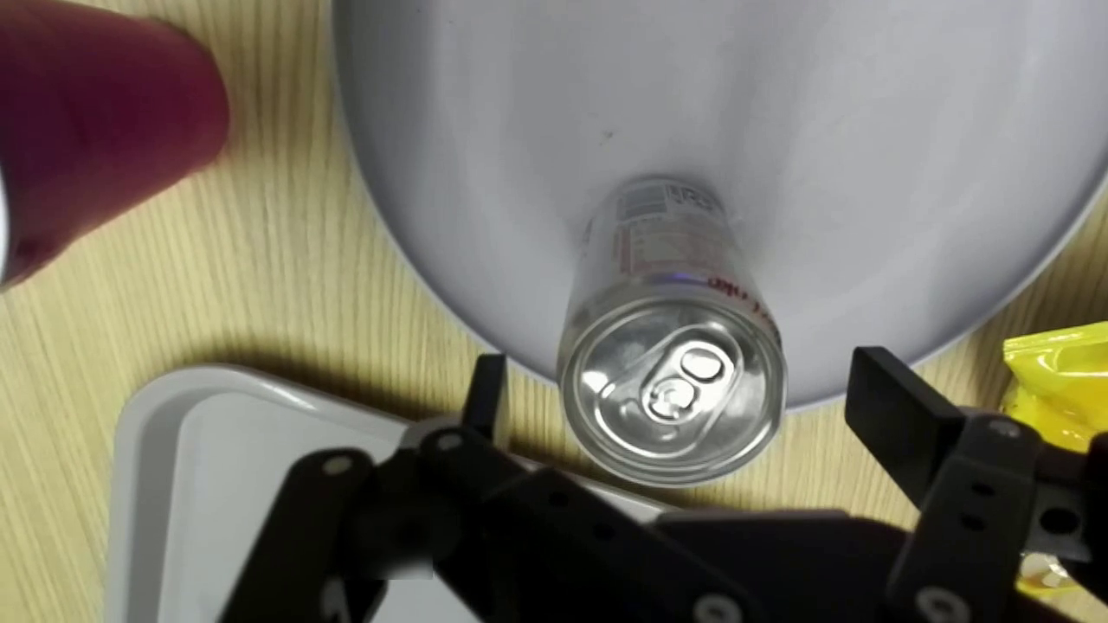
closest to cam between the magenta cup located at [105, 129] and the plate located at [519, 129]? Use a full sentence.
Of the magenta cup located at [105, 129] and the plate located at [519, 129], the one in front from the camera's view is the magenta cup.
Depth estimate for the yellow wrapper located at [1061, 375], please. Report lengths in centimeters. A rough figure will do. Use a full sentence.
From the viewpoint of this photo, the yellow wrapper located at [1061, 375] is 22 centimeters away.
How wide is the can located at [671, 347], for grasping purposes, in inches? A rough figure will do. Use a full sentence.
The real-world width of the can located at [671, 347] is close to 2 inches.
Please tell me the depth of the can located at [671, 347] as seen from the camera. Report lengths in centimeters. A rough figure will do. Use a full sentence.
The camera is separated from the can located at [671, 347] by 15 centimeters.
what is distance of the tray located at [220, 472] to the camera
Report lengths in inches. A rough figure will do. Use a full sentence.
The tray located at [220, 472] has a depth from the camera of 12 inches.
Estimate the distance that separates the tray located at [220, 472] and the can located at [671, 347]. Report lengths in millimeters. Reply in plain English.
Straight-line distance, the tray located at [220, 472] to the can located at [671, 347]: 244 millimeters.
